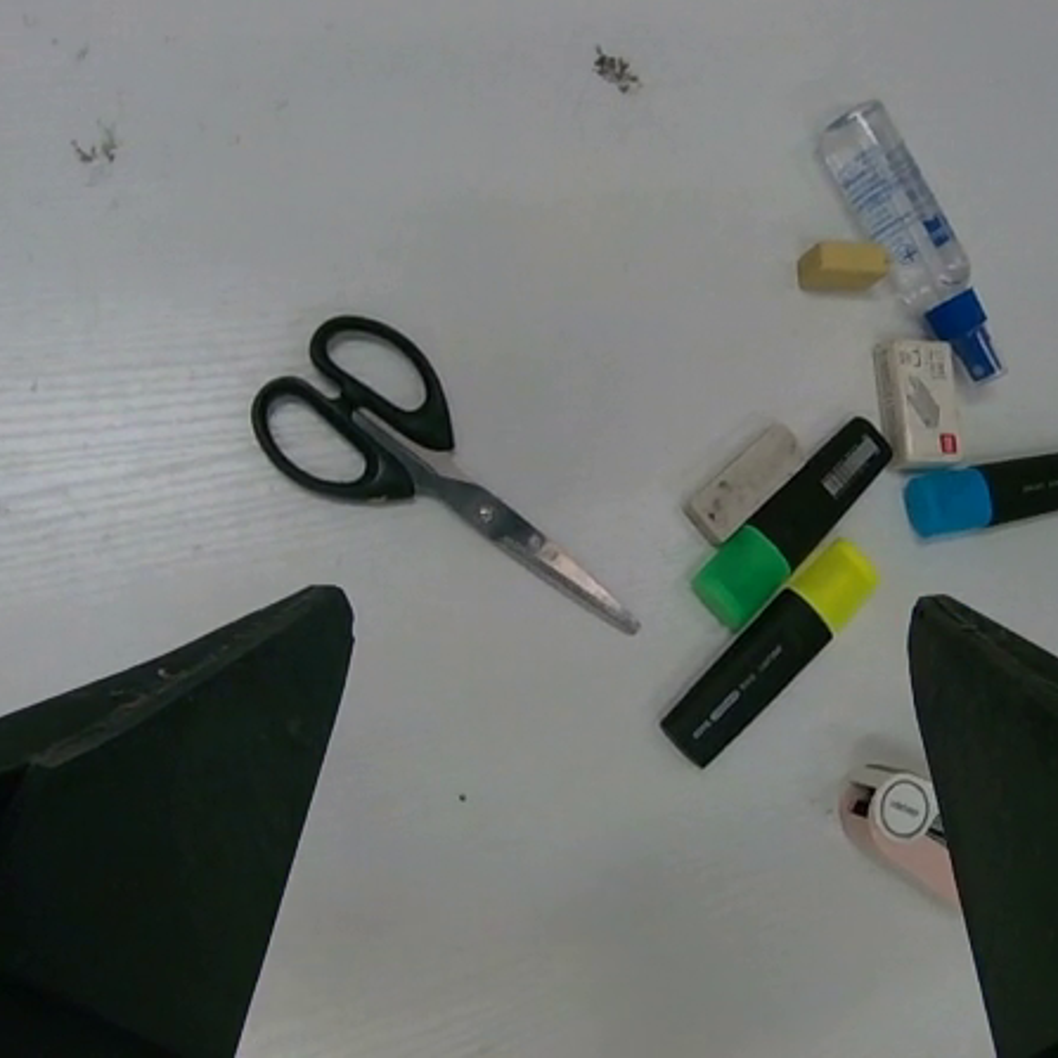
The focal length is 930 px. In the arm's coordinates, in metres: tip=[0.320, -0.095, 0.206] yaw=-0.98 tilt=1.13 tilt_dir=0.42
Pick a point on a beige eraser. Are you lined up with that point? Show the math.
Beige eraser: pixel (834, 266)
Spot straight below the gripper: (460, 660)
Offset right in the image ≈ 0.139 m
Offset up in the image ≈ 0.161 m
Image right, in the arm's axes = (cos(yaw), sin(yaw)) = (cos(-0.98), sin(-0.98)) = (0.557, -0.830)
Image up, in the arm's axes = (-sin(yaw), cos(yaw)) = (0.830, 0.557)
Move = offset right · image right + offset up · image up = 0.139 · (0.557, -0.830) + 0.161 · (0.830, 0.557) = (0.211, -0.026) m
Goal = tip + move = (0.320, -0.095) + (0.211, -0.026) = (0.531, -0.121) m
Length of the move = √(0.211² + (-0.026)²) = 0.213 m
Lined up (within 0.02 m)? 0.213 ≥ 0.02, so no
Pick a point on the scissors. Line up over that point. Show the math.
Scissors: pixel (408, 448)
Spot straight below the gripper: (460, 660)
Offset right in the image ≈ -0.023 m
Offset up in the image ≈ 0.073 m
Image right, in the arm's axes = (cos(yaw), sin(yaw)) = (cos(-0.98), sin(-0.98)) = (0.557, -0.830)
Image up, in the arm's axes = (-sin(yaw), cos(yaw)) = (0.830, 0.557)
Move = offset right · image right + offset up · image up = -0.023 · (0.557, -0.830) + 0.073 · (0.830, 0.557) = (0.048, 0.060) m
Goal = tip + move = (0.320, -0.095) + (0.048, 0.060) = (0.368, -0.035) m
Length of the move = √(0.048² + 0.060²) = 0.077 m
Lined up before moving (within 0.02 m)? 0.077 ≥ 0.02, so no
